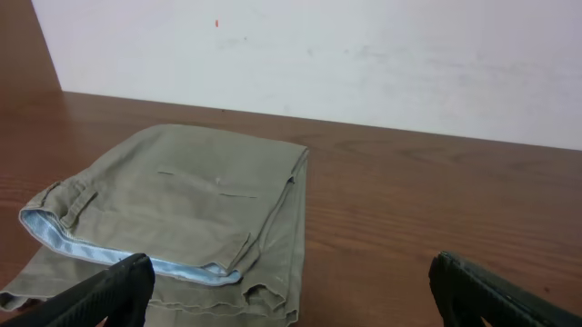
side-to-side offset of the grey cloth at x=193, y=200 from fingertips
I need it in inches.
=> Should be 4.3in left.
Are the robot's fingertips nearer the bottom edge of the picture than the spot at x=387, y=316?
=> No.
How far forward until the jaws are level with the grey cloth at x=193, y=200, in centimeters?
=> Close to 20.2cm.
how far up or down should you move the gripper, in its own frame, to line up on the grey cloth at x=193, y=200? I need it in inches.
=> You'd move 4.2in down.
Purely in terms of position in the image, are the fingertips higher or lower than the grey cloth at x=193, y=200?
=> The fingertips are lower in the image.
